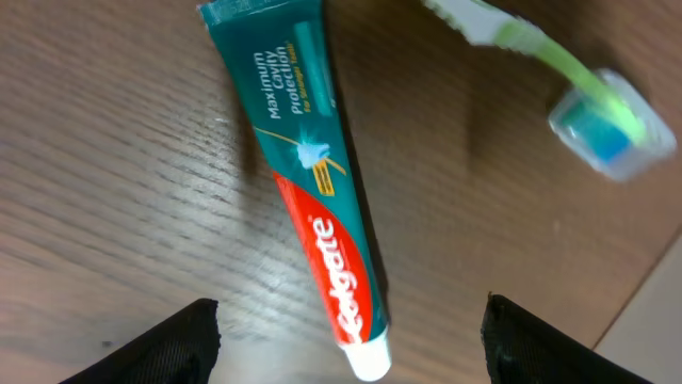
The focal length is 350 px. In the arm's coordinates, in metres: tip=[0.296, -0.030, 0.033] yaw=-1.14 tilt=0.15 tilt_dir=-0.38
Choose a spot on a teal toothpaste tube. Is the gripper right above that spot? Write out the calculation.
Teal toothpaste tube: pixel (266, 31)
Going straight down, the gripper lands at: (333, 264)
Error right in the picture ~ -0.018 m
Error up in the picture ~ 0.073 m
Picture right, in the arm's axes = (cos(yaw), sin(yaw)) = (cos(-1.14), sin(-1.14)) = (0.418, -0.909)
Picture up, in the arm's axes = (-sin(yaw), cos(yaw)) = (0.909, 0.418)
Move = error right * picture right + error up * picture up = -0.018 * (0.418, -0.909) + 0.073 * (0.909, 0.418) = (0.059, 0.047) m
New position = tip + move = (0.296, -0.030) + (0.059, 0.047) = (0.355, 0.017) m
Distance to move = sqrt(0.059**2 + 0.047**2) = 0.075 m
Lined up (within 0.02 m)? 0.075 >= 0.02, so no
